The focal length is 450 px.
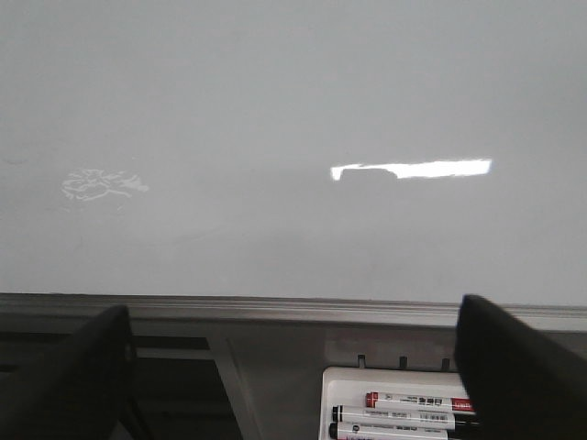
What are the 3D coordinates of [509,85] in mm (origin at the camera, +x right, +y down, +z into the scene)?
(144, -84, 307)

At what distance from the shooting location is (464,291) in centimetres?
33.0

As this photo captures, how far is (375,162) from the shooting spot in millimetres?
328

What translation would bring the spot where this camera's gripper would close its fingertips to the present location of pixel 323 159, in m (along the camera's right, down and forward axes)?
(0.019, -0.070, 0.217)

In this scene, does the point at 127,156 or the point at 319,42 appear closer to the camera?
the point at 319,42

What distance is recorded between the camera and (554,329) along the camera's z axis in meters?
0.317

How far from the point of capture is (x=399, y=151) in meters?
0.324

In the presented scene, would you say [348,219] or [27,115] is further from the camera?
[27,115]

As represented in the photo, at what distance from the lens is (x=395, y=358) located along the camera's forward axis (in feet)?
1.439

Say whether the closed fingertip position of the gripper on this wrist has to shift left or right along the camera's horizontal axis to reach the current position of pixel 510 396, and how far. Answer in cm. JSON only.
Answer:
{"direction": "right", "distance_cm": 4.3}

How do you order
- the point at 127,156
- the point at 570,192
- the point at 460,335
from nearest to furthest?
the point at 460,335 → the point at 570,192 → the point at 127,156

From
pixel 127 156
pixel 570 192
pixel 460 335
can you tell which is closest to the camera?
pixel 460 335

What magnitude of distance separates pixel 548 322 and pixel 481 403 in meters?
0.255

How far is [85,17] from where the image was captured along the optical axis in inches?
13.72

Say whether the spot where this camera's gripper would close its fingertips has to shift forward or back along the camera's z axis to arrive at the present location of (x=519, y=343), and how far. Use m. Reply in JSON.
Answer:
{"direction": "back", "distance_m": 0.028}

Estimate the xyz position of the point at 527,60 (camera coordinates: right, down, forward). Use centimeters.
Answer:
(15.4, -10.0, 30.3)

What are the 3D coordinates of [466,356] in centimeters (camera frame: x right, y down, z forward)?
(4.2, 3.6, 11.2)

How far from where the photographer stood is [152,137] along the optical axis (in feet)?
1.158

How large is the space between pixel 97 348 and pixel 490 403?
3.40 inches

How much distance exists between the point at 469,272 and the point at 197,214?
0.688 feet

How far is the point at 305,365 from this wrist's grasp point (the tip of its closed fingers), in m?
0.363

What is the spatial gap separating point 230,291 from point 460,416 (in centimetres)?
24.8

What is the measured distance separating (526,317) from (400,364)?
0.516 feet

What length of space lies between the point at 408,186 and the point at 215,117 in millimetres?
153

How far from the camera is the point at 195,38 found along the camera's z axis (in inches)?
13.25

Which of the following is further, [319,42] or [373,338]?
[373,338]

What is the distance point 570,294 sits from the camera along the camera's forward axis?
1.049 ft
